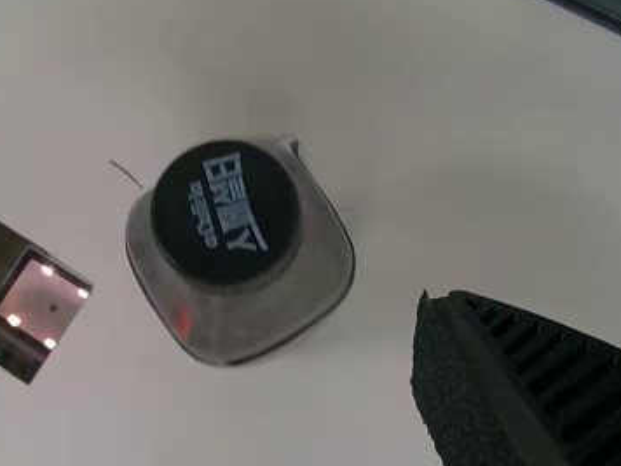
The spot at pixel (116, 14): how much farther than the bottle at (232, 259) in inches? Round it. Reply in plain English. My estimate is 8 in.
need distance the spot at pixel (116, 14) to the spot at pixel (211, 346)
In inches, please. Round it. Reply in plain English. Around 9 in.
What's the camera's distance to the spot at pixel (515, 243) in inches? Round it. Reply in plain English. The camera is 13 in from the spot at pixel (515, 243).
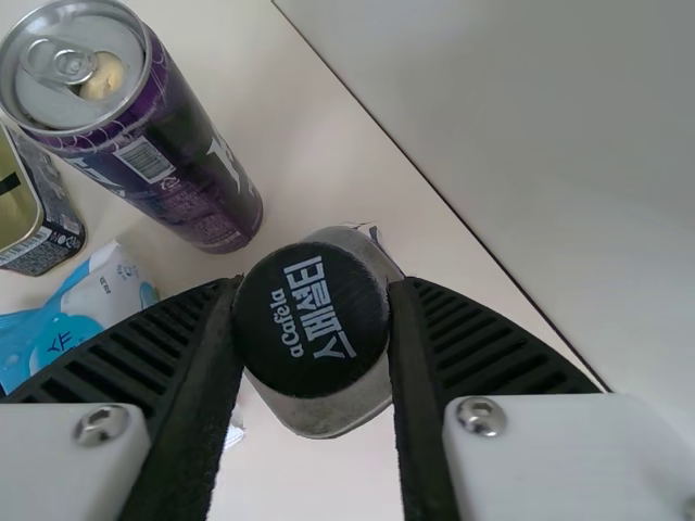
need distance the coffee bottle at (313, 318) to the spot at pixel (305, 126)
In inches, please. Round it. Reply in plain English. Around 9 in.
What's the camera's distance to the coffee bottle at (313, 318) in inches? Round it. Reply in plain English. The camera is 4 in from the coffee bottle at (313, 318).
